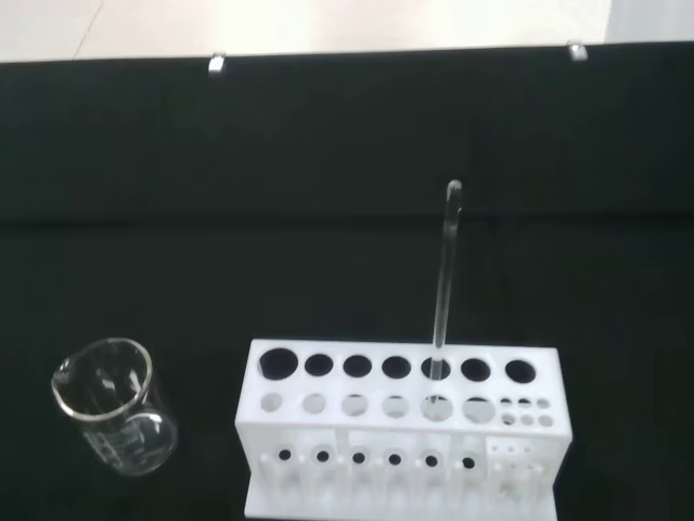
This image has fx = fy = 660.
Input: quick q: the white test tube rack located at (401, 429) under 30 inches from the cam?
Output: yes
Input: What's farther from the viewpoint: pixel (657, 88) or pixel (406, 240)?
Output: pixel (657, 88)
Input: What's the distance between pixel (657, 88) and the white test tube rack located at (401, 429)? Measure in inches.
Output: 25.3 inches
Input: What's the length of the vector from pixel (406, 240) to pixel (143, 195)? Measure in inches.
Output: 12.0 inches
Input: Find the depth of pixel (86, 368). Measure in inches.
Output: 19.5 inches
Input: Pixel (368, 435) nearer to the lens than pixel (172, 249)?
Output: yes
Input: camera to pixel (143, 195) distance pls
Measure in inches.
Output: 29.7 inches
Input: how far apart pixel (368, 435) and pixel (86, 368)
Measure in inches.
Output: 8.7 inches
